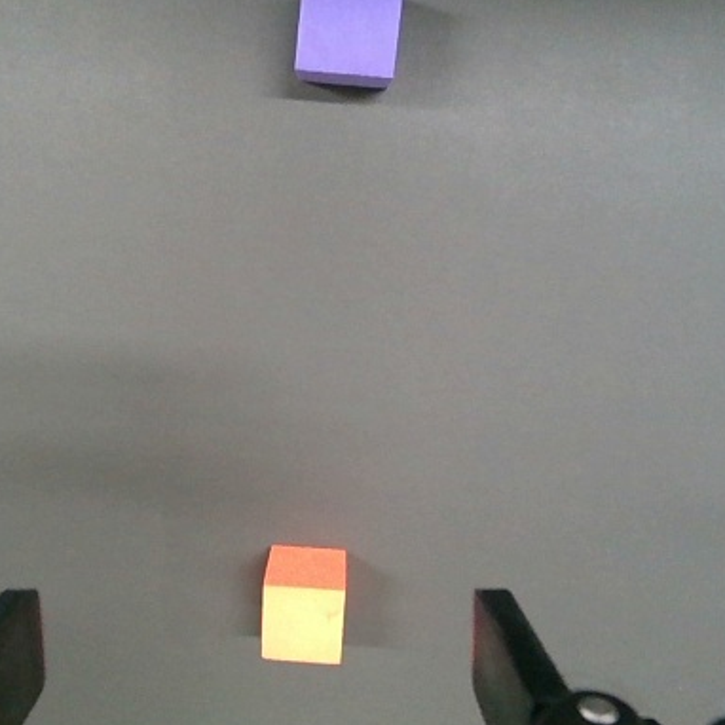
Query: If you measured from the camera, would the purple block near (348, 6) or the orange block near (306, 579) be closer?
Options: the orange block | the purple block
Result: the purple block
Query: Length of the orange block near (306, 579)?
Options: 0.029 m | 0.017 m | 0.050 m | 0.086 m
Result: 0.086 m
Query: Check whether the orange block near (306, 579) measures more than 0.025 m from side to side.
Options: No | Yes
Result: Yes
